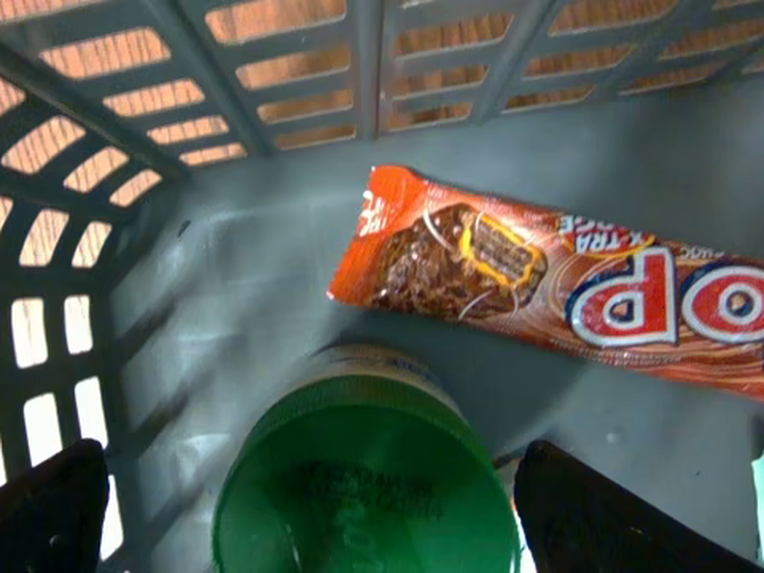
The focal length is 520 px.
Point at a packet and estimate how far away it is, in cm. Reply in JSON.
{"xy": [670, 309], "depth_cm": 16.3}
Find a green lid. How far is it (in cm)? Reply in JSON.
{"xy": [362, 491], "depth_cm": 8.7}
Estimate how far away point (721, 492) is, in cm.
18.1
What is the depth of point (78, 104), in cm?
12.5
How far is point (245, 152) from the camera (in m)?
0.177
